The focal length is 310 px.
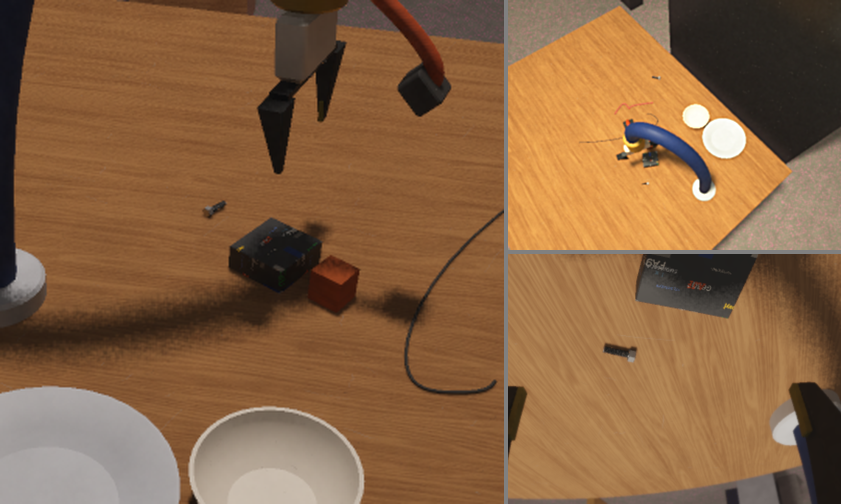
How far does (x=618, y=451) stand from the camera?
382 mm

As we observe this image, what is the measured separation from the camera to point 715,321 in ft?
0.75

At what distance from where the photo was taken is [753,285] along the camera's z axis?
0.21m

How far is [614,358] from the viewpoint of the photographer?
0.831ft

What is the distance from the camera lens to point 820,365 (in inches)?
11.02

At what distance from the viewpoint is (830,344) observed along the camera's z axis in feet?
0.85

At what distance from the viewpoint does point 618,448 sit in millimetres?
375

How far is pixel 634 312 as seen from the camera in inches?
8.59
